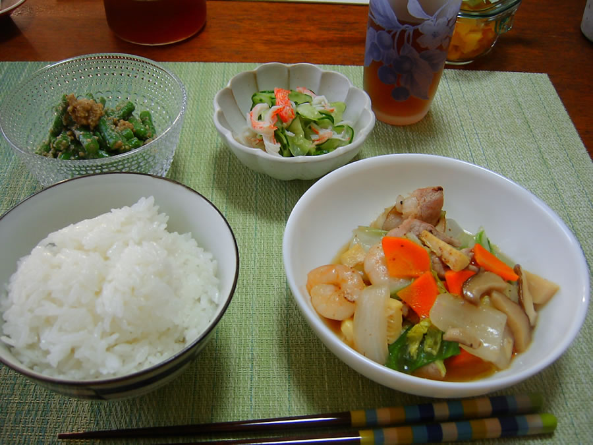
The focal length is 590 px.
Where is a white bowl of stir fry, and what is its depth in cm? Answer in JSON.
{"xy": [435, 275], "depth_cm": 31.6}
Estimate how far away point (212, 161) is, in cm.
42.4
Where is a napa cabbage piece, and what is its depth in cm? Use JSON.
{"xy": [372, 323], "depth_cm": 28.9}
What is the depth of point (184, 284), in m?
0.295
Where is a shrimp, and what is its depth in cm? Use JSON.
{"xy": [335, 290], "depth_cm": 30.8}
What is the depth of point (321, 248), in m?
0.350
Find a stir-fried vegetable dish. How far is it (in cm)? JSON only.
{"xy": [429, 293], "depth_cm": 30.5}
